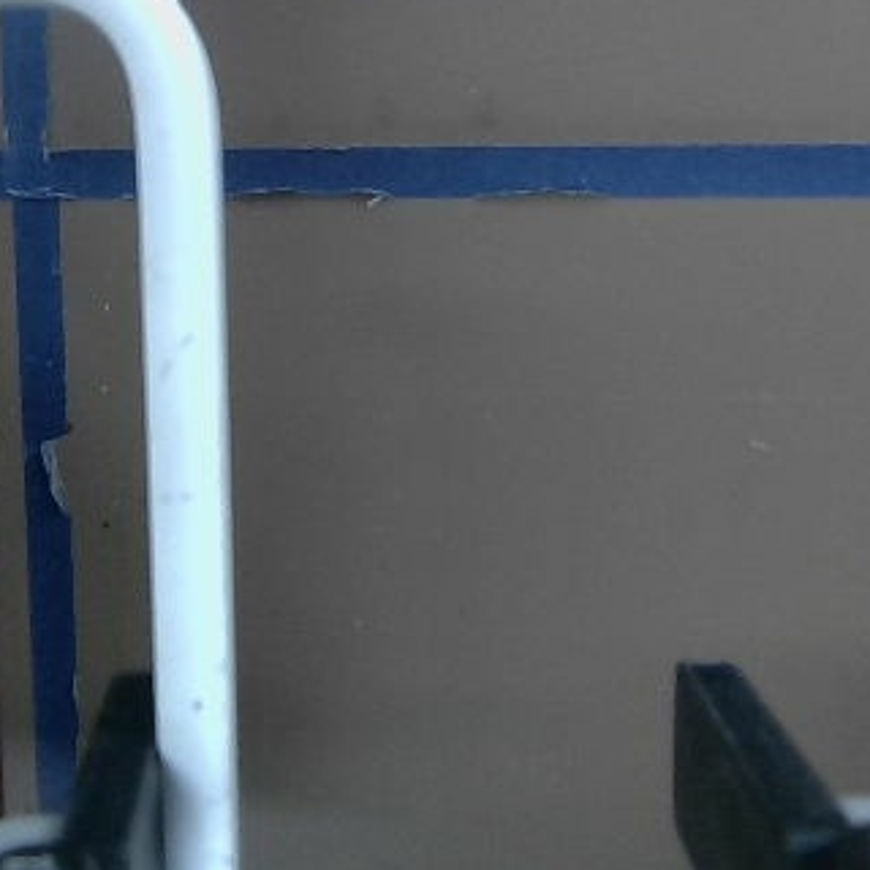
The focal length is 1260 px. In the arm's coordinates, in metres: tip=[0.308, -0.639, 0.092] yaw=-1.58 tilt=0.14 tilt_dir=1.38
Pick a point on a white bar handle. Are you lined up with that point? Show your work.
White bar handle: pixel (178, 428)
Going straight down, the gripper lands at: (459, 529)
Error right in the picture ~ -0.026 m
Error up in the picture ~ 0.043 m
Picture right, in the arm's axes = (cos(yaw), sin(yaw)) = (cos(-1.58), sin(-1.58)) = (-0.009, -1.000)
Picture up, in the arm's axes = (-sin(yaw), cos(yaw)) = (1.000, -0.009)
Move = error right * picture right + error up * picture up = -0.026 * (-0.009, -1.000) + 0.043 * (1.000, -0.009) = (0.043, 0.026) m
New position = tip + move = (0.308, -0.639) + (0.043, 0.026) = (0.351, -0.613) m
Distance to move = sqrt(0.043**2 + 0.026**2) = 0.050 m
Lined up (within 0.02 m)? 0.050 >= 0.02, so no
